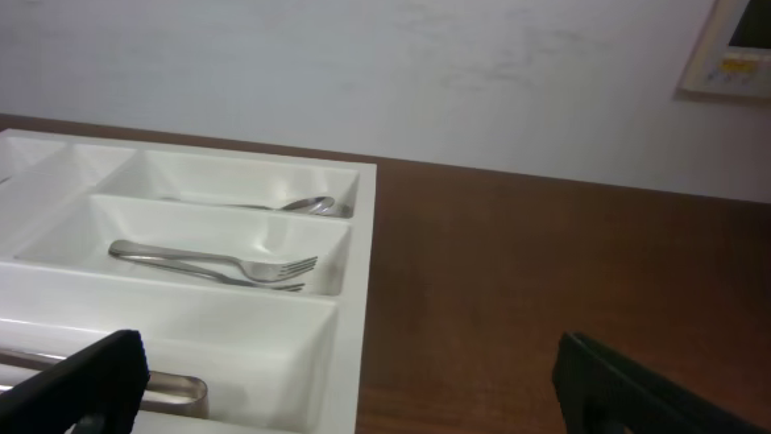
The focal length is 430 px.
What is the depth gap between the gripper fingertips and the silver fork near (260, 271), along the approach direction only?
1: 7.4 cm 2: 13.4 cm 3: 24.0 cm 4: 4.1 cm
3: 24.0 cm
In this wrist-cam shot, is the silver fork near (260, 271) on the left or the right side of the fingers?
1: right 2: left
2: left
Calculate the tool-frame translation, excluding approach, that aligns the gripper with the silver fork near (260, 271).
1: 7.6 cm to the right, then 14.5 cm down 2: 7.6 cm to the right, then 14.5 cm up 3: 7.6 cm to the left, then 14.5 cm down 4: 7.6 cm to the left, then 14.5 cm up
3: 7.6 cm to the left, then 14.5 cm down
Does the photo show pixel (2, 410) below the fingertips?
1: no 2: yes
2: yes
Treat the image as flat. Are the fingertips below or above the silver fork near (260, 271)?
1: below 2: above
1: below
